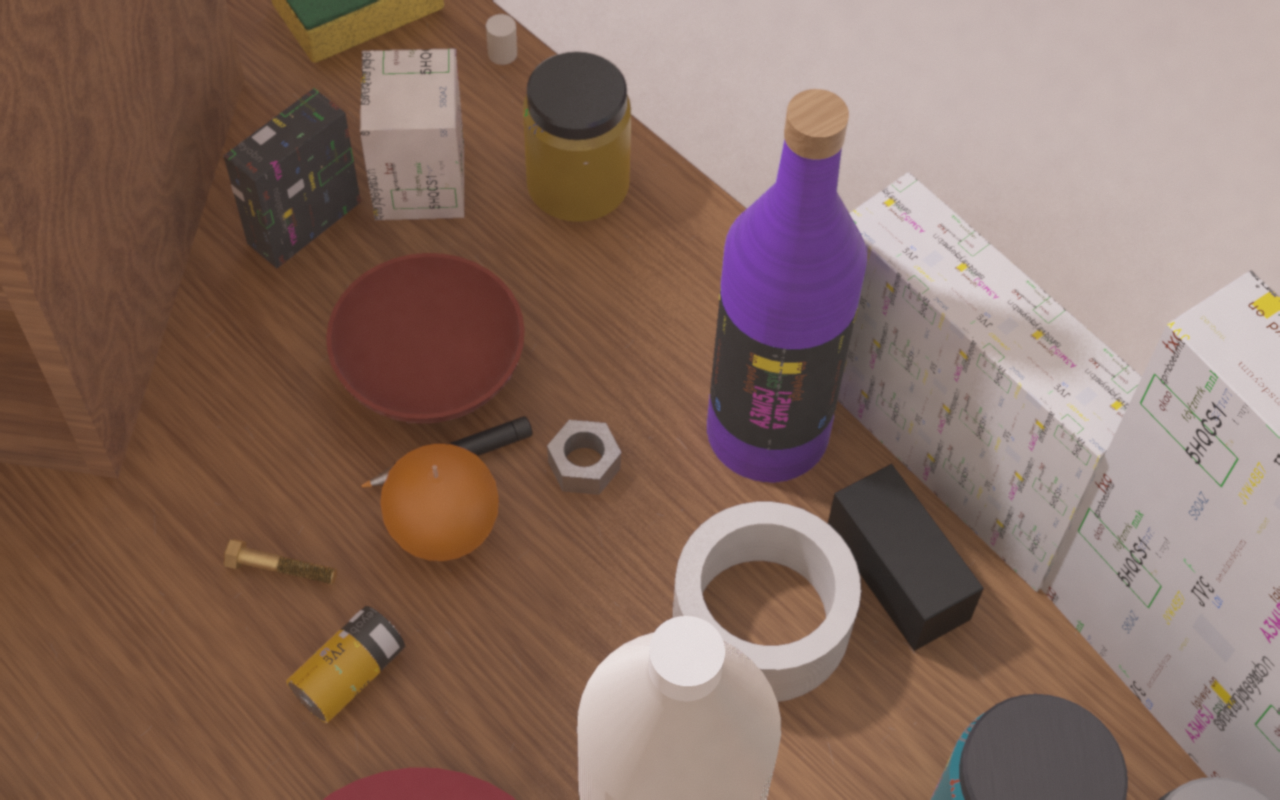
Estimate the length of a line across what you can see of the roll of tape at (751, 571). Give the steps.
Real size ≈ 10.7 cm
Edges: (698, 529), (845, 647)
Apparent size = √((845 − 698)² + (647 − 529)²) = 189 px
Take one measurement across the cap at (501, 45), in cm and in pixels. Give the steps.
Real size ≈ 3.4 cm
Edges: (500, 15), (503, 64)
Apparent size = √((503 − 500)² + (64 − 15)²) = 49 px
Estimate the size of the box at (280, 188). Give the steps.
Real size ≈ 8.6 cm
Edges: (240, 219), (349, 137)
Apparent size = √((349 − 240)² + (219 − 137)²) = 136 px
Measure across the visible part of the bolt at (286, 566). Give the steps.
Real size ≈ 6.6 cm
Edges: (225, 551), (335, 579)
Apparent size = √((335 − 225)² + (579 − 551)²) = 114 px
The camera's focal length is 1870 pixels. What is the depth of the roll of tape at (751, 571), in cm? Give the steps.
Depth = focal length × real size / apparent size = 1870 × 10.7 / 189 = 105.9 cm
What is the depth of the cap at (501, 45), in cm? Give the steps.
Depth = focal length × real size / apparent size = 1870 × 3.4 / 49 = 129.8 cm
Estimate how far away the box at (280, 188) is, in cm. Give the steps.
Depth = focal length × real size / apparent size = 1870 × 8.6 / 136 = 118.2 cm
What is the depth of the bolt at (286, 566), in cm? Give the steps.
Depth = focal length × real size / apparent size = 1870 × 6.6 / 114 = 108.3 cm
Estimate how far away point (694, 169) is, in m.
1.259
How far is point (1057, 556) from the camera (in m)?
1.065
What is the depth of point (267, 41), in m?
1.310
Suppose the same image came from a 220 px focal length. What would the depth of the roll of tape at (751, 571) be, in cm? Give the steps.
Depth = focal length × real size / apparent size = 220 × 10.7 / 189 = 12.5 cm
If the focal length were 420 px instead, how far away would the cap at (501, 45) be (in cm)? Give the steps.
Depth = focal length × real size / apparent size = 420 × 3.4 / 49 = 29.1 cm
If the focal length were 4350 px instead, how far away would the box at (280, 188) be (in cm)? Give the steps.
Depth = focal length × real size / apparent size = 4350 × 8.6 / 136 = 275.1 cm
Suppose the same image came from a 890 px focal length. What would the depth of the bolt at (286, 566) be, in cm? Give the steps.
Depth = focal length × real size / apparent size = 890 × 6.6 / 114 = 51.5 cm
